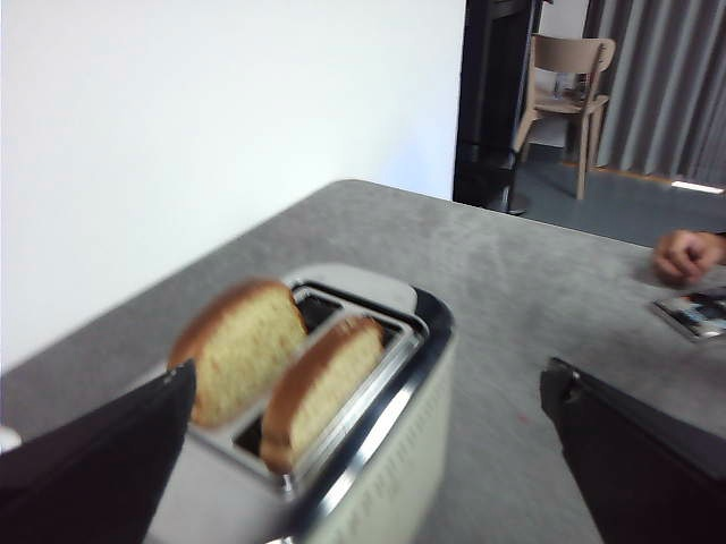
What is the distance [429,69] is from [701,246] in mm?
844

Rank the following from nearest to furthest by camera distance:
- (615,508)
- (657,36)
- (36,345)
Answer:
(615,508) < (36,345) < (657,36)

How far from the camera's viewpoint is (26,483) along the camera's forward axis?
0.250ft

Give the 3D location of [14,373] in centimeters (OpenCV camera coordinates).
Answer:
(-41.9, 11.9, 60.6)

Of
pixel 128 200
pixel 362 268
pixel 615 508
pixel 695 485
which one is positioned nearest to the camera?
pixel 695 485

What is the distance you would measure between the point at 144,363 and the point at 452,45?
121.9cm

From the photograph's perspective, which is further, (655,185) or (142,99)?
(655,185)

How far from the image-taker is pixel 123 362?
2.034 ft

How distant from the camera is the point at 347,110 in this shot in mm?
1085

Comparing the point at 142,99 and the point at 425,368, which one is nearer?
the point at 425,368

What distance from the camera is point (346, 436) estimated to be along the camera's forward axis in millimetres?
294

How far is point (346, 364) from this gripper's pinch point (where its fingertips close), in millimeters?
171

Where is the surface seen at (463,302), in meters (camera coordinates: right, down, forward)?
(0.129, 0.041, 0.721)

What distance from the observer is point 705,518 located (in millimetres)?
79

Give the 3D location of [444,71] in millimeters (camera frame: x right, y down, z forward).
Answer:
(205, -564, 1449)

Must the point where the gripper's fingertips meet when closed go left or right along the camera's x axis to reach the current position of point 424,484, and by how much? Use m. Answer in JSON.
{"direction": "right", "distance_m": 0.042}

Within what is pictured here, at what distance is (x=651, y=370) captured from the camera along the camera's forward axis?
60.0cm

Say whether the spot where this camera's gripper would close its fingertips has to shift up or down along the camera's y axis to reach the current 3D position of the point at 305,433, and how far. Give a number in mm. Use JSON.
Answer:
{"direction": "down", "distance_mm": 61}

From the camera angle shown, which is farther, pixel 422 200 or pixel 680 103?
pixel 680 103

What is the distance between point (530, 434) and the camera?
52.3 centimetres

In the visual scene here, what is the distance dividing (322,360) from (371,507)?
9.9cm

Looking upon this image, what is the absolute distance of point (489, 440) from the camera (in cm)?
51.8

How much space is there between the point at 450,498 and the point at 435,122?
3.989ft

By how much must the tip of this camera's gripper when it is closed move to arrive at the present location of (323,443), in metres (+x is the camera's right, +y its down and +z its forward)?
(-0.026, 0.069, 0.157)

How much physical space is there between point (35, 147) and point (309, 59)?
50.8 centimetres

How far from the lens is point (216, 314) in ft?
1.059

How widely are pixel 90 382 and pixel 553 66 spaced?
2843 mm
